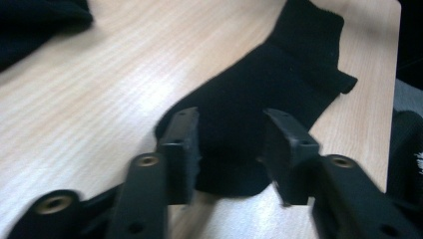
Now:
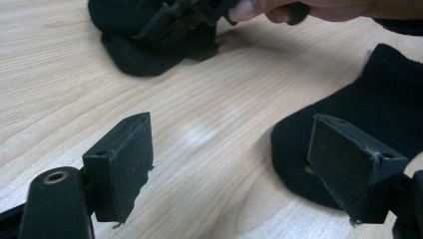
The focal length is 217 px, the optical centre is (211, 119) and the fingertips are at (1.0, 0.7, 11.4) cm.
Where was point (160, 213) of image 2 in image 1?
out of view
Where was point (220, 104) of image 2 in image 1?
[100, 95]
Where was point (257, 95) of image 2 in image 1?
[150, 75]
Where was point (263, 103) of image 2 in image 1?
[157, 84]
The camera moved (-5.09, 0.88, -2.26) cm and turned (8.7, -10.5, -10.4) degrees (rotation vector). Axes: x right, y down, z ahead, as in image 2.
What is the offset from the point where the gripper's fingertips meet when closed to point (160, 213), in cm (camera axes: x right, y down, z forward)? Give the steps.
In image 1: out of view, so can't triangulate
Depth ≈ 11.6 cm
Right of the camera = (x − centre x) × depth ÷ focal length = (160 − 211) × 11.6 ÷ 217 = -2.7 cm
Down from the camera = (y − centre y) × depth ÷ focal length = (213 − 119) × 11.6 ÷ 217 = 5.0 cm
From the fingertips = (right, down, depth) − fingertips = (-2.7, 5.0, 11.6) − (1.0, 0.7, 11.4) = (-3.7, 4.3, 0.2) cm
Would closing now pinch that exact spot? no
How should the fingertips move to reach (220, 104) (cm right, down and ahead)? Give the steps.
In image 1: (100, 95)
Lens distortion: small
With the camera's turn undone = (100, 95) rotated by (-8.7, 10.5, 10.4) degrees = (150, 114)
Disparity in x = 150 − 220 = -70 px
Pixels from centre = 150 − 211 = -61 px
Depth = (focal length × move right − pixels from centre × move ahead) ÷ disparity = (217 × (-5.09) − (-61) × (-2.26)) ÷ (-70) = (-1104.53 − 137.86) ÷ (-70) = -1242.39 ÷ (-70) = 17.7 cm
Right of the camera = (x − centre x) × depth ÷ focal length = (220 − 211) × 17.7 ÷ 217 = 0.7 cm
Down from the camera = (y − centre y) × depth ÷ focal length = (104 − 119) × 17.7 ÷ 217 = -1.2 cm
From the fingertips = (right, down, depth) − fingertips = (0.7, -1.2, 17.7) − (1.0, 0.7, 11.4) = (-0.3, -1.9, 6.3) cm
Would closing now pinch that exact spot? no
